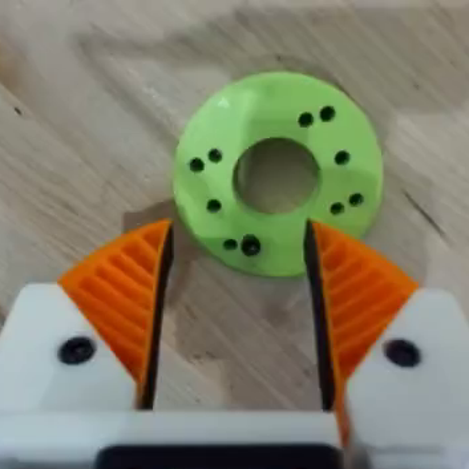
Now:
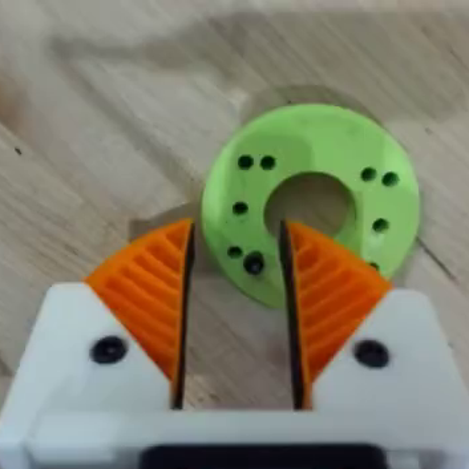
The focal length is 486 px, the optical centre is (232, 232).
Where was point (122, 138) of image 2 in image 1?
[118, 97]
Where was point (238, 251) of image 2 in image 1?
moved
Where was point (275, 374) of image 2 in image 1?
[269, 330]
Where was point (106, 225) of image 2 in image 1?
[104, 183]
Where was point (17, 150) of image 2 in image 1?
[17, 110]
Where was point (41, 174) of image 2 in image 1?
[40, 134]
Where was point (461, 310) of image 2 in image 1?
[451, 265]
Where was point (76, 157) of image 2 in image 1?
[73, 116]
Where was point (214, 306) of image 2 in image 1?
[209, 263]
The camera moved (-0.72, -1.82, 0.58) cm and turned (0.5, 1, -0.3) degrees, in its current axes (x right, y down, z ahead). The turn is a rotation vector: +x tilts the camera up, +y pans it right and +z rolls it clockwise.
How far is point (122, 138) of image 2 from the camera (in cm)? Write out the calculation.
Same point in image 1: (118, 97)
Lens distortion: small
Without the rotation = (118, 97) rotated by (-0.5, -1, 0.3) degrees = (110, 100)
Disparity in y = 100 - 138 = -38 px
Pixels from centre = 100 - 232 = -132 px
Depth = (focal length * move down - pixels from centre * move ahead) / disparity = (486 * (-1.82) - (-132) * 0.58) / (-38) = (-884.52 - (-76.56)) / (-38) = -807.96 / (-38) = 21.3 cm
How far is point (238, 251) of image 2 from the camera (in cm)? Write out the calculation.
Same point in image 1: it moved, so can't triangulate
Depth: about 21.2 cm
